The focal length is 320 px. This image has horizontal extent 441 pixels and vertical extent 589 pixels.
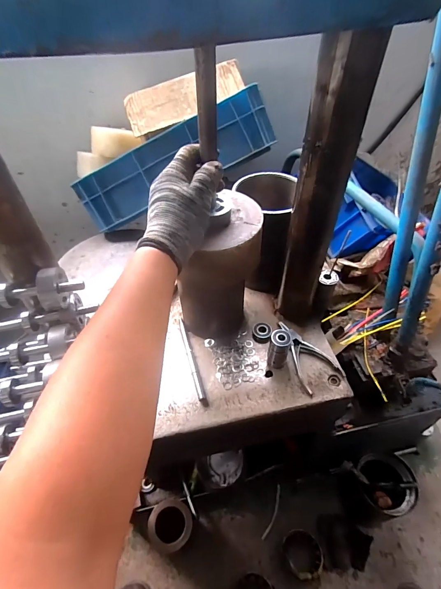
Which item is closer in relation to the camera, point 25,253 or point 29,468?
point 29,468

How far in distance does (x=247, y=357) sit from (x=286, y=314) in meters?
0.117

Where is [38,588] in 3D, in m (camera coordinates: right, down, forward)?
(-0.091, 0.147, 0.162)

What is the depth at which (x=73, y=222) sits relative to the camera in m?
1.020

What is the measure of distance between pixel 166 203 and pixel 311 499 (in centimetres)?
79.1

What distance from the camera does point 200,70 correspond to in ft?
1.047

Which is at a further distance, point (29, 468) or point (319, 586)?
point (319, 586)

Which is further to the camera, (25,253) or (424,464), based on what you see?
(424,464)

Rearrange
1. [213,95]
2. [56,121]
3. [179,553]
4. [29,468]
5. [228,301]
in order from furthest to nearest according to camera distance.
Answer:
[56,121] → [179,553] → [228,301] → [213,95] → [29,468]

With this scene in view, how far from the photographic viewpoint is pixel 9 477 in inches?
7.44

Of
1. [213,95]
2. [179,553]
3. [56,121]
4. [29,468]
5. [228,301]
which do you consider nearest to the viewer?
[29,468]

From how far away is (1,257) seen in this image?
1.261 ft

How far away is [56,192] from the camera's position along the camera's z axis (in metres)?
0.941

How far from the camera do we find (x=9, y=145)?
0.841 meters

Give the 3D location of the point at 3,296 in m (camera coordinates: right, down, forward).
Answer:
(-0.267, 0.002, 0.398)

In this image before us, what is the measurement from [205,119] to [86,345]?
0.880 feet

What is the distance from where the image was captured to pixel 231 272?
0.437 meters

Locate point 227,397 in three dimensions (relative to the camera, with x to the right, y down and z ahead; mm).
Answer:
(11, 160, 503)

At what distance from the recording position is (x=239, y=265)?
0.435 metres

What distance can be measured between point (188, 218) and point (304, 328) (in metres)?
0.352

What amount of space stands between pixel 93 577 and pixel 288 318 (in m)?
0.474

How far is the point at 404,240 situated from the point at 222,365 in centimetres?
36.1

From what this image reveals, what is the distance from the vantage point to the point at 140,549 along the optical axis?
72.9cm
